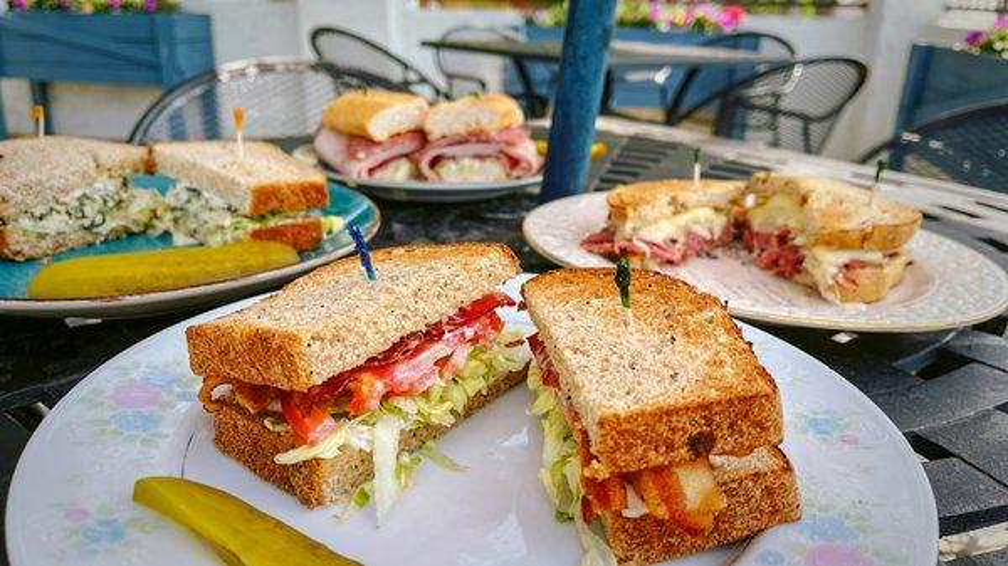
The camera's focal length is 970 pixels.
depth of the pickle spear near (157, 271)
About 415 mm.
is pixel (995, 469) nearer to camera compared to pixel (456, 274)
Yes.
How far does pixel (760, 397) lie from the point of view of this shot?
About 315 mm.
